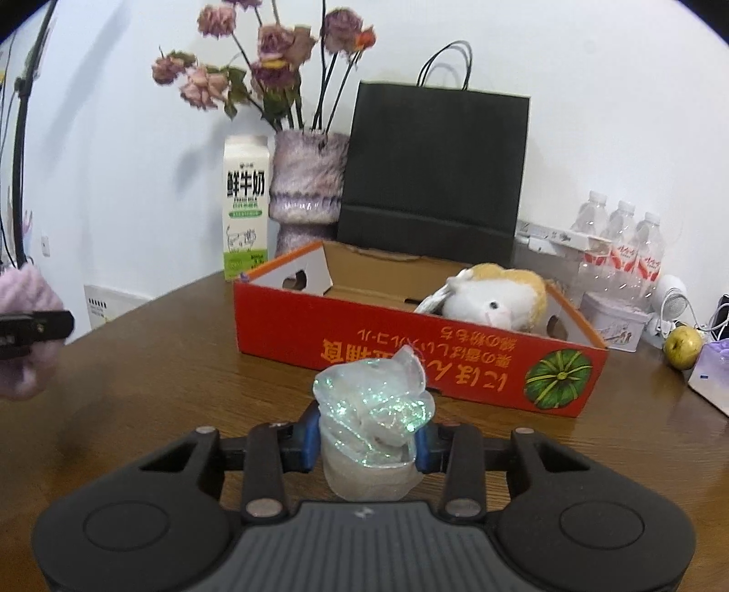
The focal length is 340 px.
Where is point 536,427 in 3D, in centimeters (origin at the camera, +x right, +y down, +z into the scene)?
(14.1, 8.1, 24.6)

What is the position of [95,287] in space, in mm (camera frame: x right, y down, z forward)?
(-906, -138, 865)

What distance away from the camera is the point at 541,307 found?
28.5 centimetres

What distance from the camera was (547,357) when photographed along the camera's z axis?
240mm

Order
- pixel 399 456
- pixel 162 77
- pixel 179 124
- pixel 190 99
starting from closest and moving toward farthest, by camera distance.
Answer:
pixel 399 456 → pixel 190 99 → pixel 162 77 → pixel 179 124

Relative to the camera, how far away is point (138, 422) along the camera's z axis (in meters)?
0.203

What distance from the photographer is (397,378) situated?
0.127m

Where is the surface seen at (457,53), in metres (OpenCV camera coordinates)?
(0.160, -0.481, 0.428)

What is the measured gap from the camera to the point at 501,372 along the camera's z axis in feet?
0.835

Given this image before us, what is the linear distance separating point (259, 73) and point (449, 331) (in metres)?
0.415

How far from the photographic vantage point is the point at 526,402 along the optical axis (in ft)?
0.855

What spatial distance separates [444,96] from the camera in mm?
384

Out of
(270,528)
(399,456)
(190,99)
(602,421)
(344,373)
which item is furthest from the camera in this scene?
(190,99)

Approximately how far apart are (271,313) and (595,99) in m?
0.631

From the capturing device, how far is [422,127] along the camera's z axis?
0.410 meters

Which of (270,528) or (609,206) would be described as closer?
(270,528)

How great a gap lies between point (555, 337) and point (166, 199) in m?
0.846

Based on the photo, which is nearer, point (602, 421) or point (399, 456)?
point (399, 456)

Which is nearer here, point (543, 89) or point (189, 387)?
point (189, 387)

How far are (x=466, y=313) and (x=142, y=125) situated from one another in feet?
2.988

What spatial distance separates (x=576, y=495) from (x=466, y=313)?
212 millimetres

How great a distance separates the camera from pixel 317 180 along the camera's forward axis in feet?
1.529

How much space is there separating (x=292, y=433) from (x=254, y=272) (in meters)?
0.238
